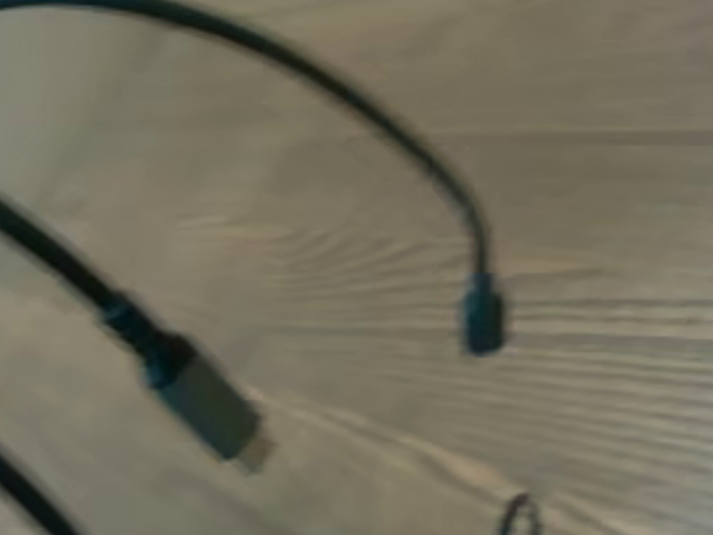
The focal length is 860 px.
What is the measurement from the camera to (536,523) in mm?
387

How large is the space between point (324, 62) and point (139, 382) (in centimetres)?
33.0

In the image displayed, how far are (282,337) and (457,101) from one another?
0.209 m

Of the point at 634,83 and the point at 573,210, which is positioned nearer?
the point at 573,210

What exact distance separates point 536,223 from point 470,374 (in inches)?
3.96

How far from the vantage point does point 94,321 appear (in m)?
0.758

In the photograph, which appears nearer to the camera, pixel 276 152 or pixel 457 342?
pixel 457 342

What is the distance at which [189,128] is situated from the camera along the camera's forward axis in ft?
2.869

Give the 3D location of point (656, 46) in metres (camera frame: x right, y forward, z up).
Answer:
(0.181, 0.531, 0.133)

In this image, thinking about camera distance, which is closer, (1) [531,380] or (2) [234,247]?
(1) [531,380]

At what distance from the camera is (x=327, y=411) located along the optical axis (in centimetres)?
51.2

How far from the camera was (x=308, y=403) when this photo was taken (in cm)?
52.6

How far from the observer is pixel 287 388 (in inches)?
21.54

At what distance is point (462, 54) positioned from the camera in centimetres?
65.5

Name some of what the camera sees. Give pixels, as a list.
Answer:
- plug [205,403]
- raised cables [298,64]

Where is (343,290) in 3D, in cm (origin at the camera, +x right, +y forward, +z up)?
(-0.9, 57.3, -1.6)

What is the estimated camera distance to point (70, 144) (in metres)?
1.036

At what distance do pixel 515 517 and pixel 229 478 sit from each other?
20.5cm
